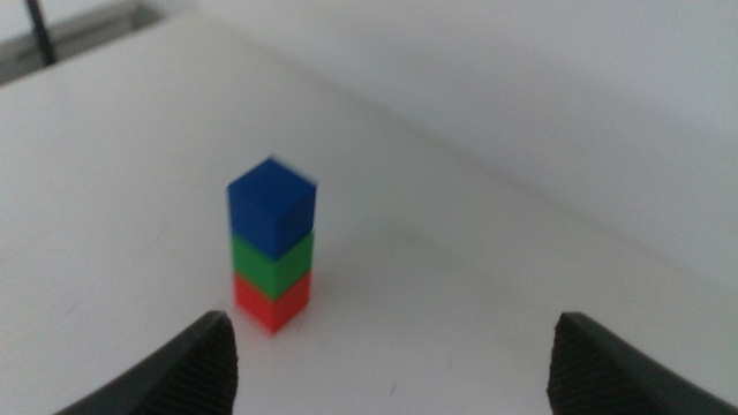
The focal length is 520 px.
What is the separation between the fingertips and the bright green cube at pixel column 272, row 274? 31.7 cm from the fingertips.
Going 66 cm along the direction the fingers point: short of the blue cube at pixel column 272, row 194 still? No.
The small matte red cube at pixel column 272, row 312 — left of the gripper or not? Yes.
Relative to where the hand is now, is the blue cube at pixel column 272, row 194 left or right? For the blue cube at pixel column 272, row 194, it's left.
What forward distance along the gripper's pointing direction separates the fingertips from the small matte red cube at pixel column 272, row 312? It's 30.2 cm.
